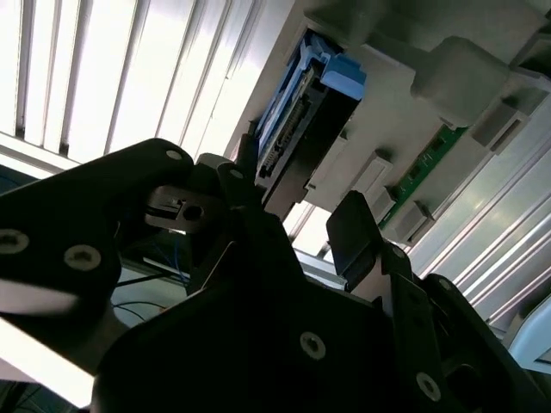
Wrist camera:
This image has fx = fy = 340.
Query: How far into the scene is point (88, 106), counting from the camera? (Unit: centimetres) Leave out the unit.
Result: 29.7
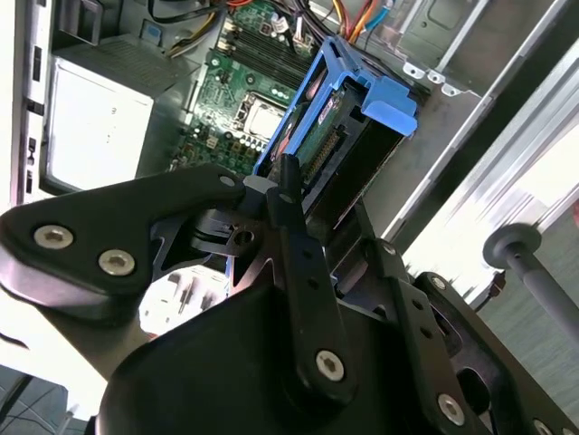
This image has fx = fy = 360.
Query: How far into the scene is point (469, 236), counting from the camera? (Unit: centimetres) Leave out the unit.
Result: 53.1
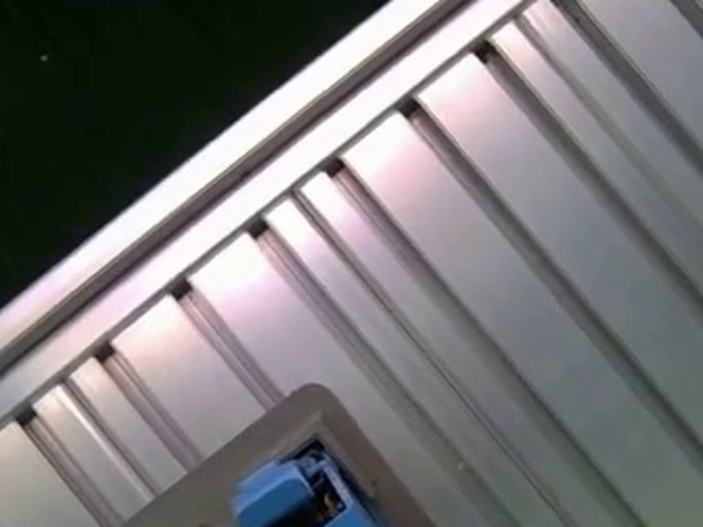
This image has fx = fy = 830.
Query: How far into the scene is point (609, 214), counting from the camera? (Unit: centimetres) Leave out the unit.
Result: 34.3
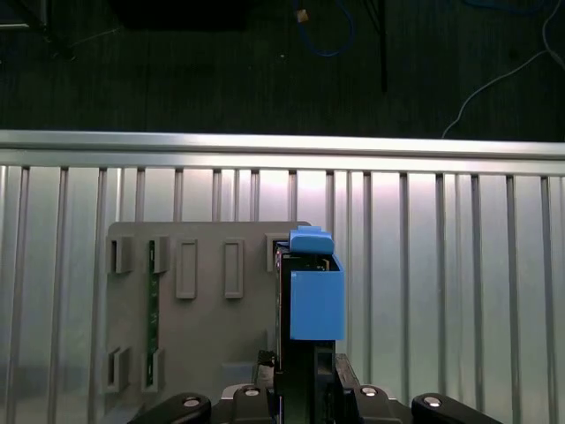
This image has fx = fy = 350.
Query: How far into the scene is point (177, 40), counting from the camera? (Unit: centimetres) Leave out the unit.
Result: 118.5
